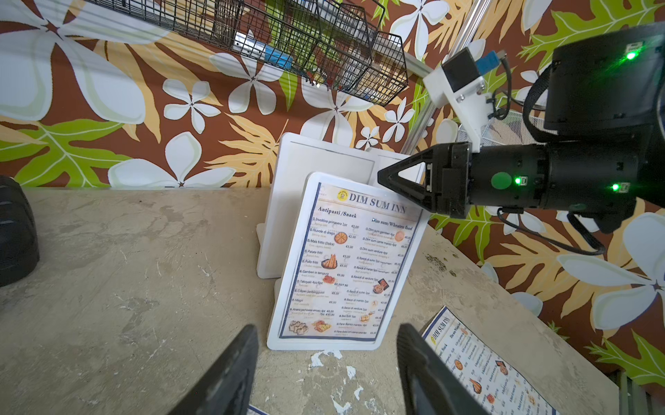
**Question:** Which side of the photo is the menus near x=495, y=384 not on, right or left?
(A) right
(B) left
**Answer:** B

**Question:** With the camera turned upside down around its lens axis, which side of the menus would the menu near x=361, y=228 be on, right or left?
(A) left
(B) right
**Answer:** B

